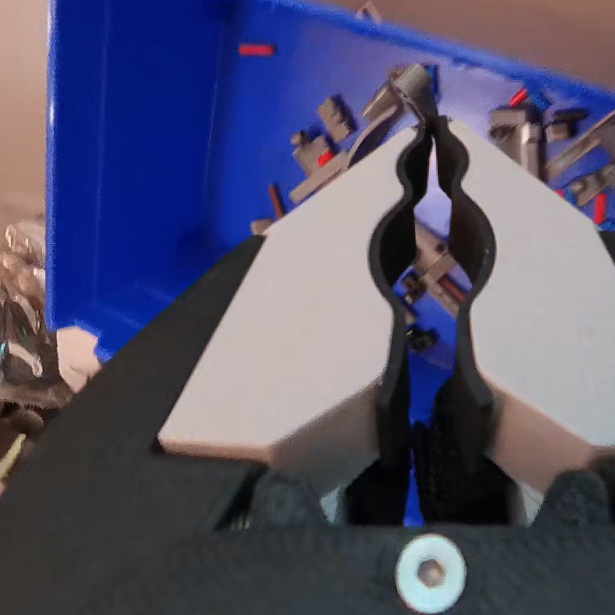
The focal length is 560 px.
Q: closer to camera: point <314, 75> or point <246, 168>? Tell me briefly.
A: Of point <314, 75> and point <246, 168>, the shallower in depth is point <314, 75>.
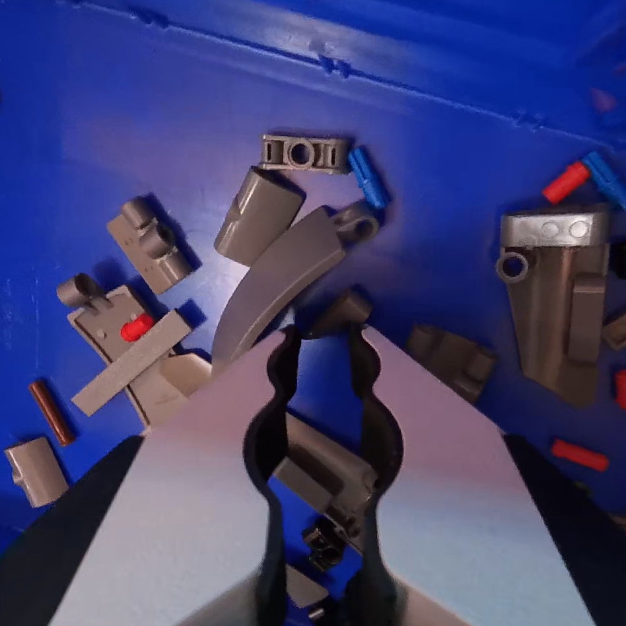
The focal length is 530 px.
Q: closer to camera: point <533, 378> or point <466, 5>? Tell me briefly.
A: Of point <533, 378> and point <466, 5>, the shallower in depth is point <466, 5>.
